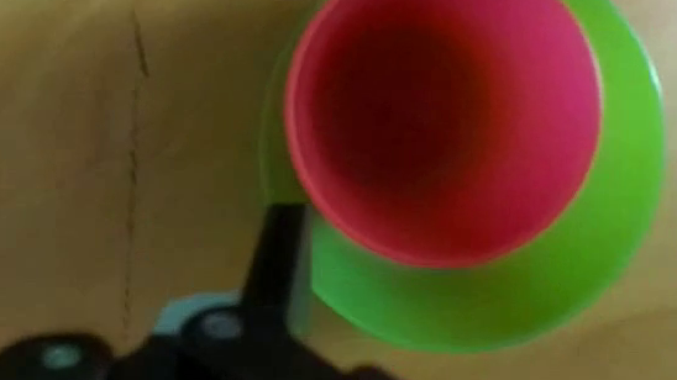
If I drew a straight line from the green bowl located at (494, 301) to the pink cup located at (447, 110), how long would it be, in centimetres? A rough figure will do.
Approximately 6cm.

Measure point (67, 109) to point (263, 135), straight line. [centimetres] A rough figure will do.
Approximately 6cm.

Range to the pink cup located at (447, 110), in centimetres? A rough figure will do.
Approximately 28cm.

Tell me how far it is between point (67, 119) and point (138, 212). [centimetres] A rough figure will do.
Approximately 4cm.

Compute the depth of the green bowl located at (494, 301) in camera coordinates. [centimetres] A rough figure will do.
Approximately 25cm.

